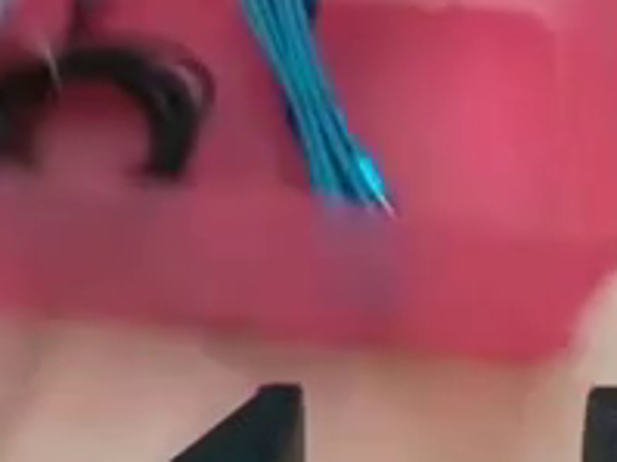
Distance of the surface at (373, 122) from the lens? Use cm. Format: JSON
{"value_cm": 35.3}

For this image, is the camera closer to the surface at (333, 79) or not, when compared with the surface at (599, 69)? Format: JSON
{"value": false}

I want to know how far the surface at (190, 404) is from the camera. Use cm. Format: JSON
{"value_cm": 27.9}

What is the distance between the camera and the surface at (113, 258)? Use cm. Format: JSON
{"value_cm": 26.5}

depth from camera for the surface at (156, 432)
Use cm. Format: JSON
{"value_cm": 27.4}

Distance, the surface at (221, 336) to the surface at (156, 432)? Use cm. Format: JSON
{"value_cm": 3.5}

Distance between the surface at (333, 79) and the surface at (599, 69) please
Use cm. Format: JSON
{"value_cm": 10.0}

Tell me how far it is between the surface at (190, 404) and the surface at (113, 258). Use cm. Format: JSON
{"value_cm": 4.7}

